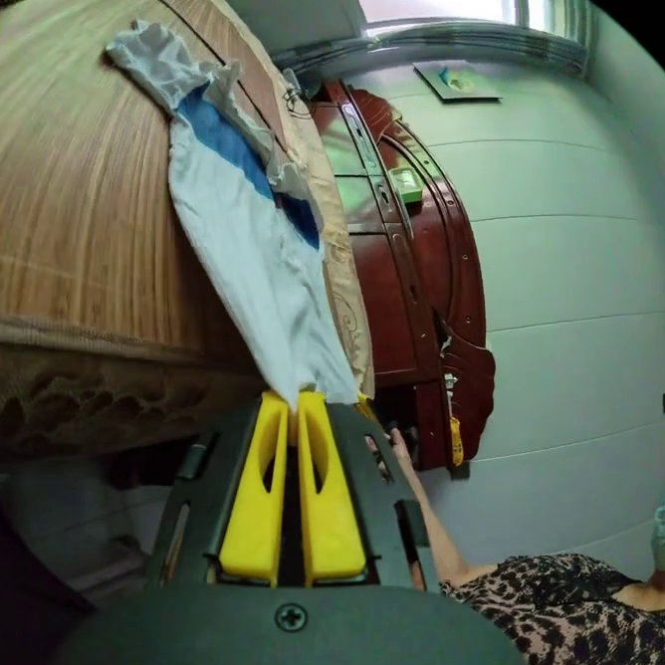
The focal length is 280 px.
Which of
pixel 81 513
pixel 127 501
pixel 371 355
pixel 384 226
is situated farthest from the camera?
pixel 384 226

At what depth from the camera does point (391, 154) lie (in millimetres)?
2477

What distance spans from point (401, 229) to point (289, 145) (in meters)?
0.955

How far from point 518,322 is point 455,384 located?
76.1 centimetres

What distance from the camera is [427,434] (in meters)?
1.621

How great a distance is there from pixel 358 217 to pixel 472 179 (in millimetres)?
1321

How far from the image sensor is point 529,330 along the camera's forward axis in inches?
76.10

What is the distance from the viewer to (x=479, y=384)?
6.165 feet

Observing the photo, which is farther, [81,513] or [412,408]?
[412,408]

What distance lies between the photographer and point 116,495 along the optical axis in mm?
951

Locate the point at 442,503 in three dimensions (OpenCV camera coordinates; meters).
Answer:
(0.909, 1.265, 1.830)

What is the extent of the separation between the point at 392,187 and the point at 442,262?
702 millimetres

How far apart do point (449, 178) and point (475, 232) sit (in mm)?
568

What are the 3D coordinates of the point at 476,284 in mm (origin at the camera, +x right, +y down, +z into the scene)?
(1117, -413, 2073)

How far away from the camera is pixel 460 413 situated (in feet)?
5.986

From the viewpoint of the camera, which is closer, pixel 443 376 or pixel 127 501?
pixel 127 501

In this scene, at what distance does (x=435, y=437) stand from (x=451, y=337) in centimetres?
72.4

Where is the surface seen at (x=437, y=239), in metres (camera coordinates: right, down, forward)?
(0.861, -0.784, 2.222)

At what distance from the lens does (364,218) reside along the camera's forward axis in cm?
199.1

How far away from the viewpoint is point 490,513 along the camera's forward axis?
1.698 metres

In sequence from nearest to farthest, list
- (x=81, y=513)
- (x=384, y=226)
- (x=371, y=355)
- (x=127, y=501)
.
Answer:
1. (x=81, y=513)
2. (x=127, y=501)
3. (x=371, y=355)
4. (x=384, y=226)

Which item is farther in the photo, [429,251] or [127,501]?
[429,251]

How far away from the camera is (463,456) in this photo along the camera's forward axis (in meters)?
1.667
